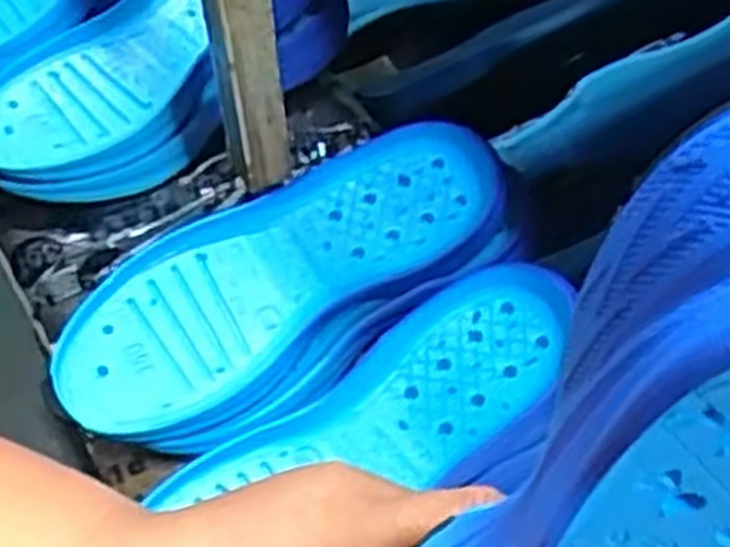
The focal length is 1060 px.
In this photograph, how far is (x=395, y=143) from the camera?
546 millimetres

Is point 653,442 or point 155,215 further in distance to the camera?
point 155,215

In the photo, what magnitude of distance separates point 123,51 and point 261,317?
0.201 m

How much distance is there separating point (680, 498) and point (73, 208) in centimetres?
49.3

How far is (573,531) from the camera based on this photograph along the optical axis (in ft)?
0.618

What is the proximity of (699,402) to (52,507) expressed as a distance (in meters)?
0.196

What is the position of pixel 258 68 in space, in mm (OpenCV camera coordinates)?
(-50, -96, 497)

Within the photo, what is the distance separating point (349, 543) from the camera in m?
0.247

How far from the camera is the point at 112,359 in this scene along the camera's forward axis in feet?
1.690

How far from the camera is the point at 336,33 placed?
2.205ft

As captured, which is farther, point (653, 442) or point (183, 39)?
point (183, 39)

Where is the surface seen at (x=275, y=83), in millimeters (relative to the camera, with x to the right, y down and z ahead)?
(-43, -91, 511)

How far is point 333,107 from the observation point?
0.665 m

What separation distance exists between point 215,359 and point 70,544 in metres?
0.250

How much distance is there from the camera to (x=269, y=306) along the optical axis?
533 millimetres

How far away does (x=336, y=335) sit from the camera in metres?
0.531

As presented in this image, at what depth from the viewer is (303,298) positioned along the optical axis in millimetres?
532

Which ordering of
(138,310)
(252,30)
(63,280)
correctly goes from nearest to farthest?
(252,30)
(138,310)
(63,280)

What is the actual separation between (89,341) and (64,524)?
23.6cm

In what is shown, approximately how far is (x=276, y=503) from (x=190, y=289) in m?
0.285

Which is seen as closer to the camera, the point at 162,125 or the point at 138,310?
the point at 138,310

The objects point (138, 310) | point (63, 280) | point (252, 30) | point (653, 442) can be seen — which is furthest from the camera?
point (63, 280)

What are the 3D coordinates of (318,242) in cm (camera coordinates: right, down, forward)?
(-2.4, -1.6, 54.5)
